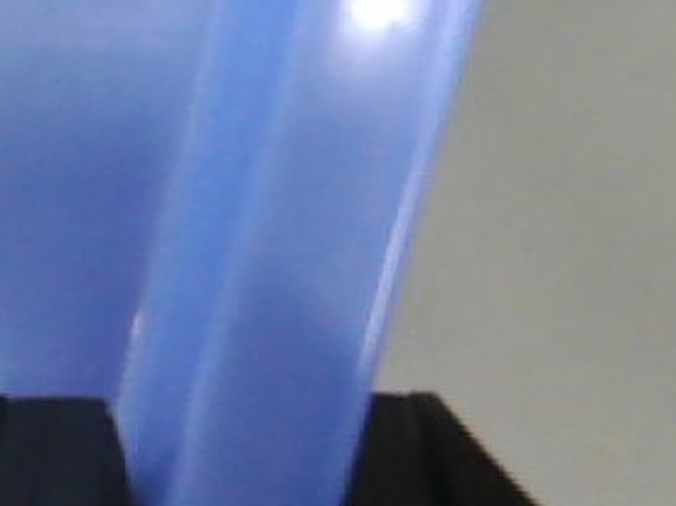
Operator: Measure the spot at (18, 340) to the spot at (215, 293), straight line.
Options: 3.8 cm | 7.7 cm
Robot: 3.8 cm
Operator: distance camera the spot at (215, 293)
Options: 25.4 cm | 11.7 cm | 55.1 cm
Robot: 11.7 cm
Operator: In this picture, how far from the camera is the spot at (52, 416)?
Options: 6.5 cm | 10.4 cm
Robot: 10.4 cm
